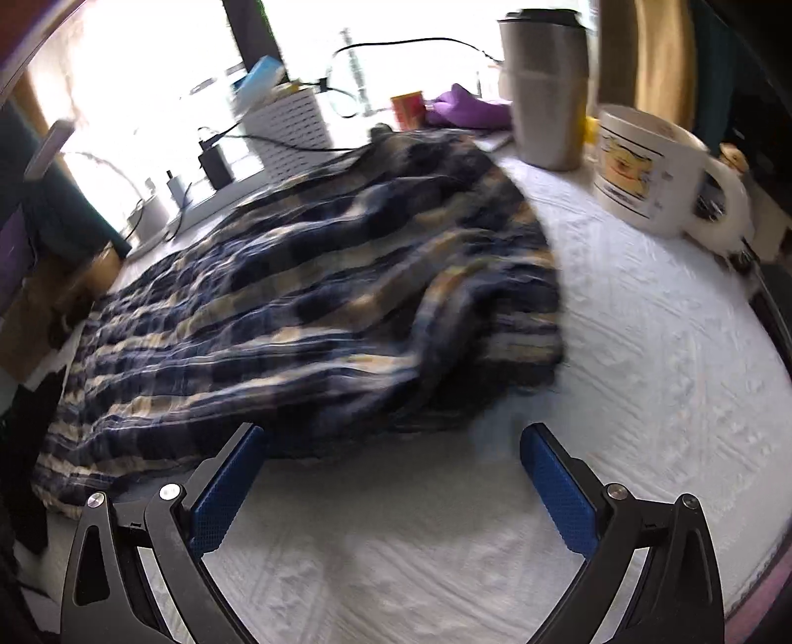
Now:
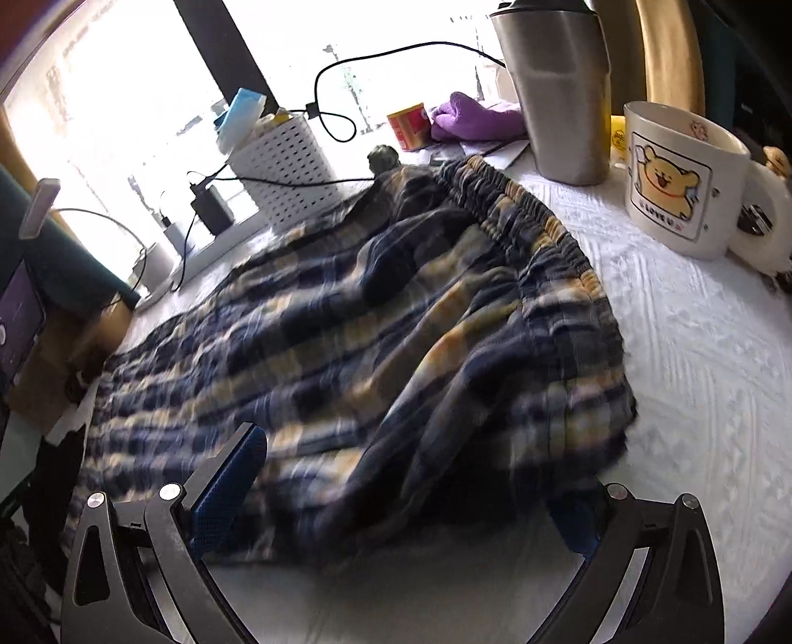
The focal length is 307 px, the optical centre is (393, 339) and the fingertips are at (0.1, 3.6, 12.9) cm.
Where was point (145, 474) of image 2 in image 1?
[135, 381]
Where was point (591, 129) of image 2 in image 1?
[568, 124]
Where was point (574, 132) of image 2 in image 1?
[554, 126]
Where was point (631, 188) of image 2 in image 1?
[595, 173]
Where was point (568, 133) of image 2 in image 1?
[548, 126]
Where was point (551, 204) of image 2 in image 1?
[526, 181]
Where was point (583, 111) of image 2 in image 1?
[564, 109]
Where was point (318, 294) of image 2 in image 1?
[321, 224]
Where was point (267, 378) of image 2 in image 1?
[268, 292]
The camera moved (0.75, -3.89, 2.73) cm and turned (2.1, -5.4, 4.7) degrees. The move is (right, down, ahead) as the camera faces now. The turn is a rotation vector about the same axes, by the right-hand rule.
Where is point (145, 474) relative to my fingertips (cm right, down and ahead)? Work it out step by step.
Same point in image 1: (135, 381)
Lens distortion: too large to triangulate
Depth: about 14.1 cm
Right of the camera: about -16.8 cm
Down from the camera: about 9.1 cm
Offset = (right, down, depth) - fingertips = (-16.8, 9.1, 14.1) - (0.1, 3.6, 12.9) = (-16.9, 5.5, 1.2) cm
Between the fingers? no
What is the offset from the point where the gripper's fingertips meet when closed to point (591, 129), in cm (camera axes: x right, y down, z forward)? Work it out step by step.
Same point in image 1: (568, 124)
Lens distortion: too large to triangulate
Depth: about 15.1 cm
Right of the camera: about 14.8 cm
Down from the camera: about -15.7 cm
Offset = (right, down, depth) - fingertips = (14.8, -15.7, 15.1) - (0.1, 3.6, 12.9) = (14.7, -19.3, 2.2) cm
Between the fingers? no
